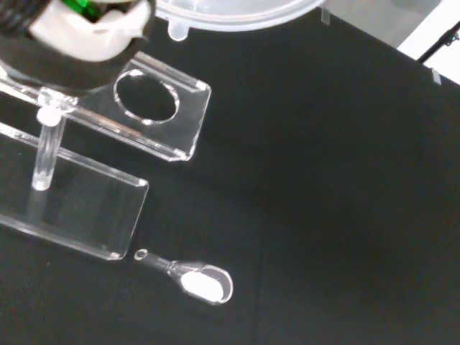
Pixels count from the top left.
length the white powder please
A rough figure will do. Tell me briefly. Roughly 5 cm at its longest.
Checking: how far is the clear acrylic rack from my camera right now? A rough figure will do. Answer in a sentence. The clear acrylic rack sits about 43 cm away.
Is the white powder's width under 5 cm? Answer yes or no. Yes
